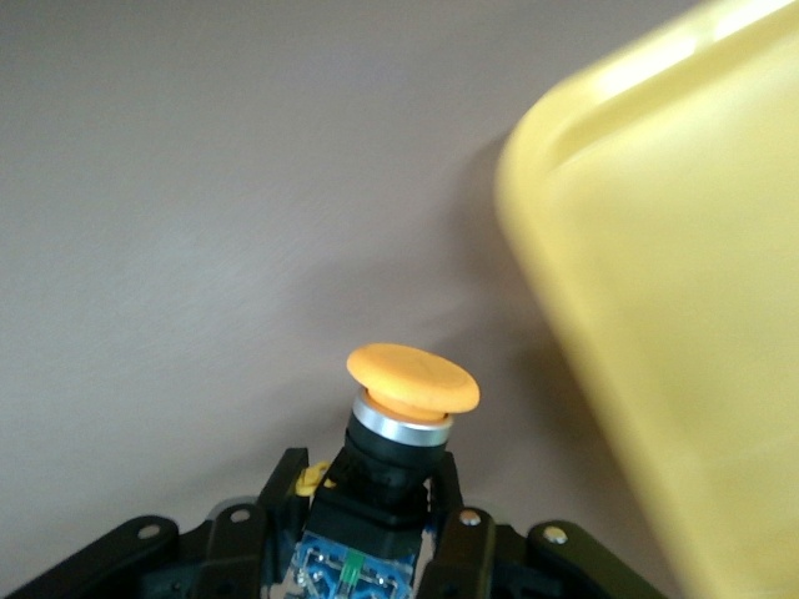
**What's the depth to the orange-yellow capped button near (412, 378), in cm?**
13.7 centimeters

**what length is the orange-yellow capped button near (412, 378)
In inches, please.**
1.6 inches

